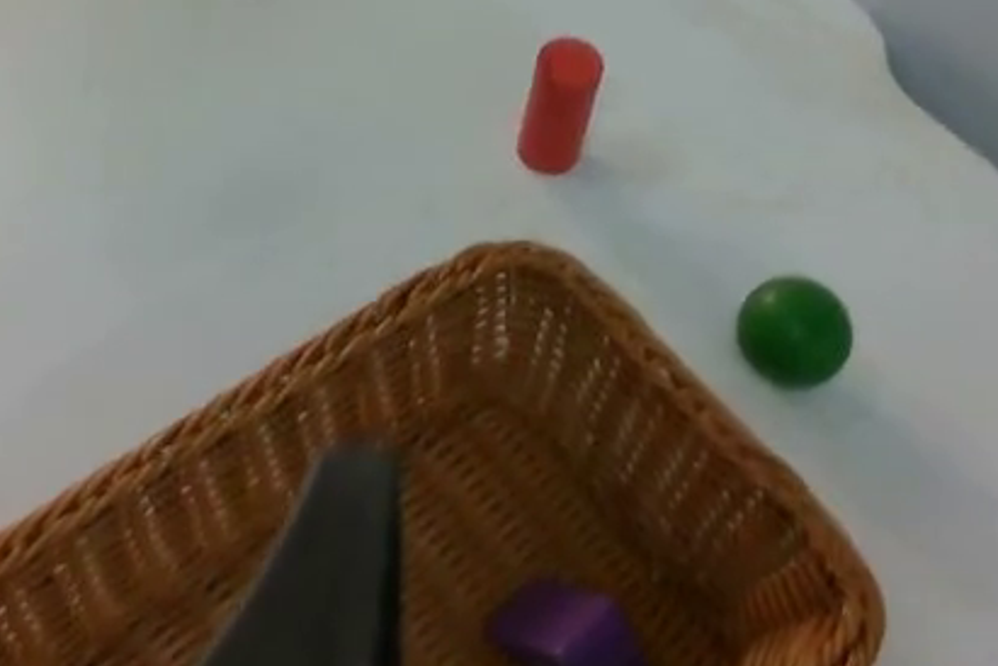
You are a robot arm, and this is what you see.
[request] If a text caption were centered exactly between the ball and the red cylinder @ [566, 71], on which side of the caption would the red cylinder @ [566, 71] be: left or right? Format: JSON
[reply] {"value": "left"}
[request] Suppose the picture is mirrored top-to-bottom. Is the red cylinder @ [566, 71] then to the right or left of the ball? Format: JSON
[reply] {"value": "left"}
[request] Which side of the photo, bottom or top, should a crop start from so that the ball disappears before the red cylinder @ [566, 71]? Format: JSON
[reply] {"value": "bottom"}
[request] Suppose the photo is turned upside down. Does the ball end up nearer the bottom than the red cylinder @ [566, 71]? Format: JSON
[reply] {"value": "no"}
